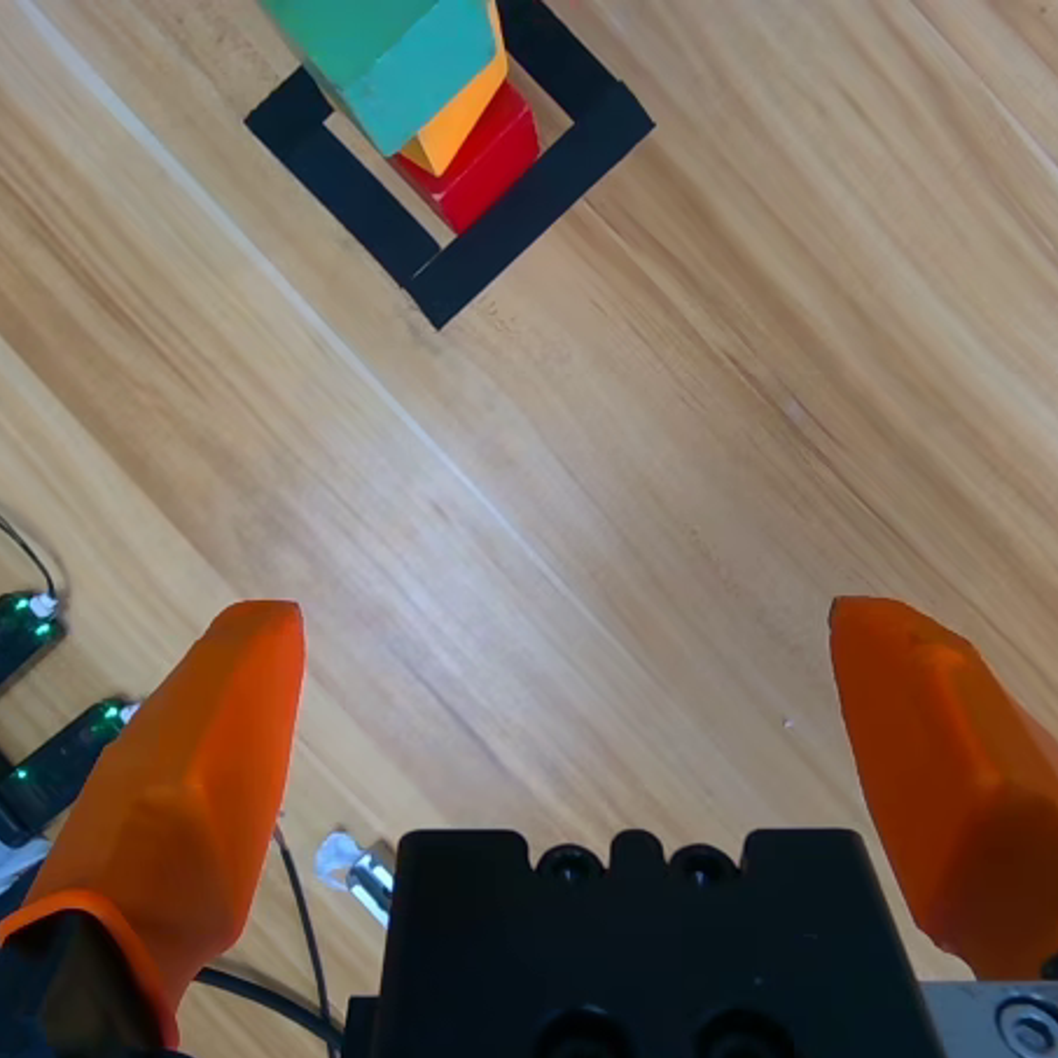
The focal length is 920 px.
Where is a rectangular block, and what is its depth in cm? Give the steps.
Pixel: (498, 150)
Endpoints: (426, 198), (527, 104)
Span in the image = sqrt((527 - 426)**2 + (198 - 104)**2) = 138 px
Physical span ~ 4.1 cm
Depth = focal length * physical span / span in the image = 920 * 4.1 / 138 = 27.3 cm
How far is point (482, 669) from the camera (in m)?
0.333
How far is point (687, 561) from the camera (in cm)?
32.5
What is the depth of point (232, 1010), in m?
0.351
